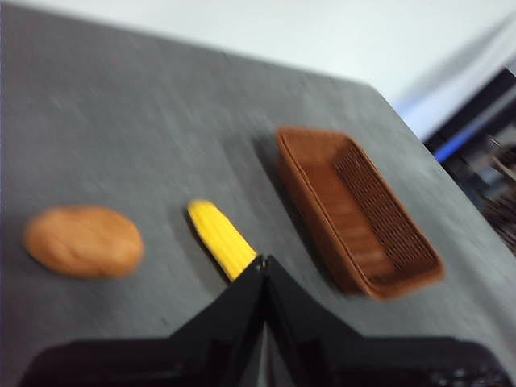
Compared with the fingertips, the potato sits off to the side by 6in left.
